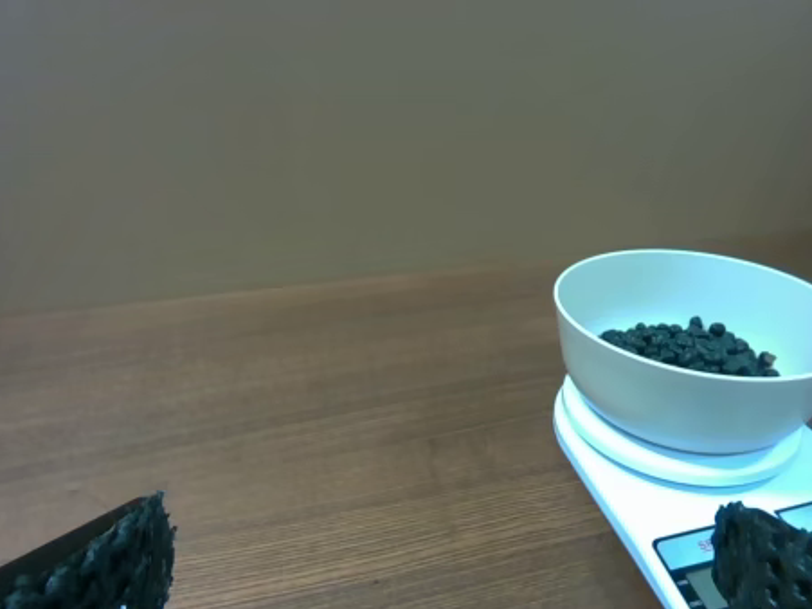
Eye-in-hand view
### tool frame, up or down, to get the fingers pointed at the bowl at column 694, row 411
For pointing at the bowl at column 694, row 411, the required vertical shift in the gripper frame is down.

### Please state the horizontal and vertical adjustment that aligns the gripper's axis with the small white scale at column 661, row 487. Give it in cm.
It's 11.0cm right and 14.4cm down in the gripper's frame.

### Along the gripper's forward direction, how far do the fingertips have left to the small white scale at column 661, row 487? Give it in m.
About 0.173m.

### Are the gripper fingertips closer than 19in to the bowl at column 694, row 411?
yes

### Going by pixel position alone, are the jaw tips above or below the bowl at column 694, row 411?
The jaw tips appear below the bowl at column 694, row 411 in the 2D image.

